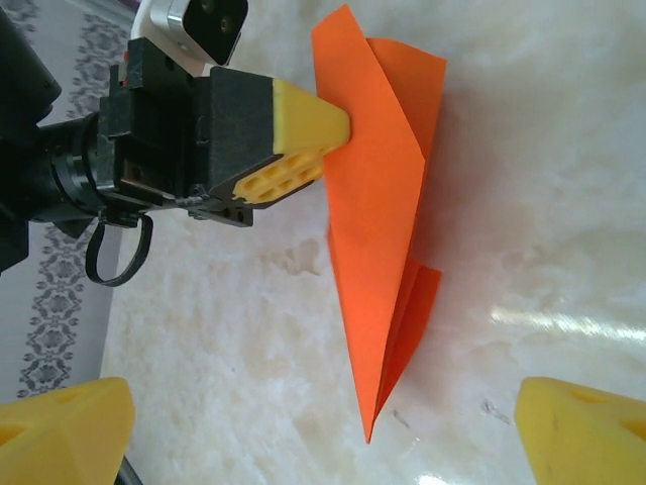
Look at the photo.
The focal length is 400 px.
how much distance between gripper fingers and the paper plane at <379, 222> 88 millimeters
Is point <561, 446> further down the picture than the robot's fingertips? yes
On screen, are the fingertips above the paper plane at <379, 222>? no
